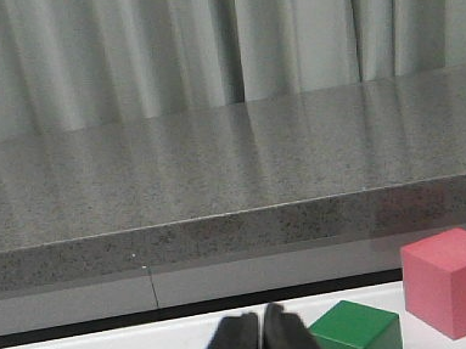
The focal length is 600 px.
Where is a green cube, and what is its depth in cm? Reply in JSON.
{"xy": [359, 336], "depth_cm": 40.4}
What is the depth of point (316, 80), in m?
1.145
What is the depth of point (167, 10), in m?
1.130
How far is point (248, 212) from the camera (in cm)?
53.5
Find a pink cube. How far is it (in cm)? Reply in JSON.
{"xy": [456, 269], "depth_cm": 44.8}
